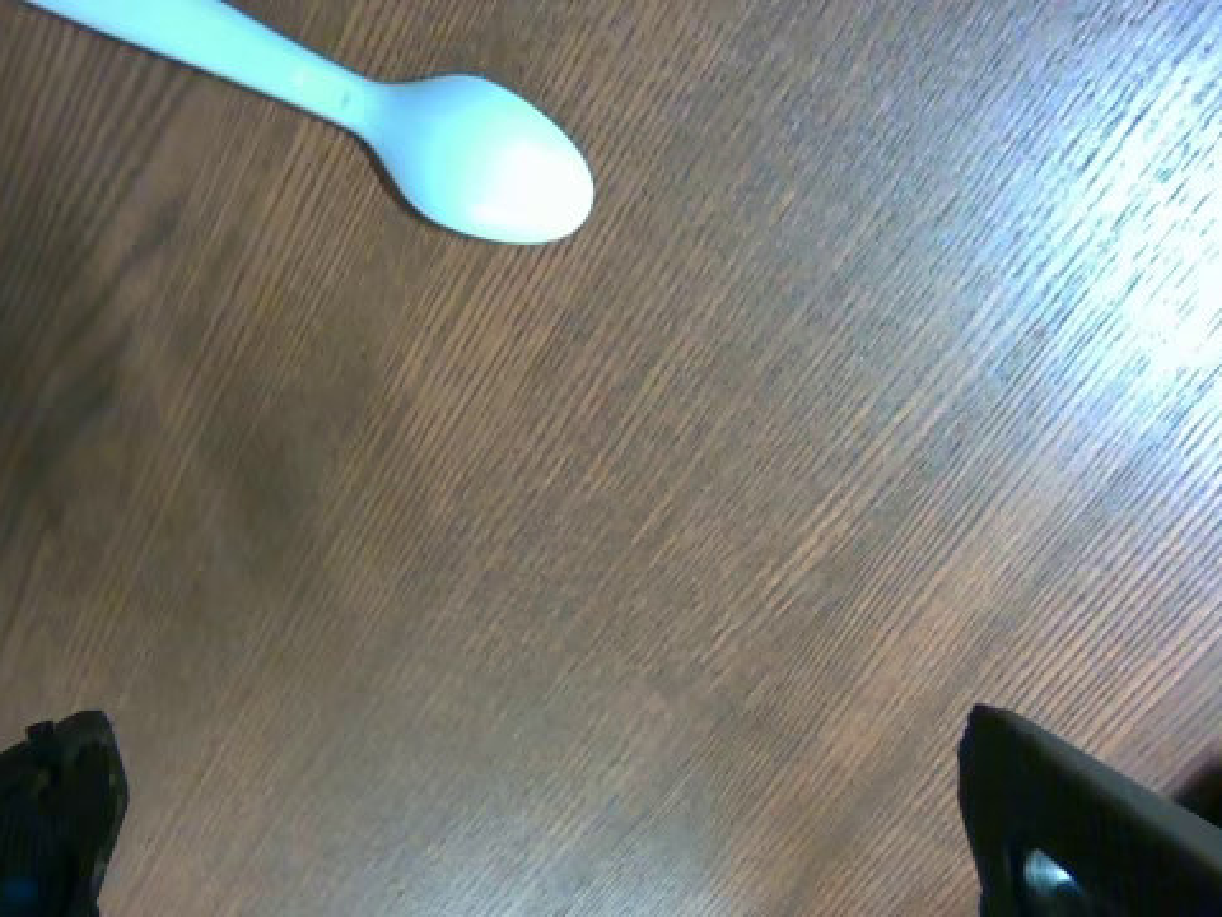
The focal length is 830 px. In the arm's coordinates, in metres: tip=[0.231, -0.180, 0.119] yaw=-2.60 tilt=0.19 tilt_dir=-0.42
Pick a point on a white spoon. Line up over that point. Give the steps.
White spoon: at (484, 164)
Going straight down, the gripper lands at: (576, 460)
Gap right in the image ≈ -0.023 m
Gap up in the image ≈ 0.073 m
Image right, in the arm's axes = (cos(yaw), sin(yaw)) = (cos(-2.60), sin(-2.60)) = (-0.857, -0.516)
Image up, in the arm's axes = (-sin(yaw), cos(yaw)) = (0.516, -0.857)
Move = gap right × image right + gap up × image up = -0.023 × (-0.857, -0.516) + 0.073 × (0.516, -0.857) = (0.057, -0.051) m
Goal = tip + move = (0.231, -0.180) + (0.057, -0.051) = (0.288, -0.231) m
Distance to move = √(0.057² + (-0.051)²) = 0.076 m
Lined up already (within 0.02 m)? 0.076 ≥ 0.02, so no
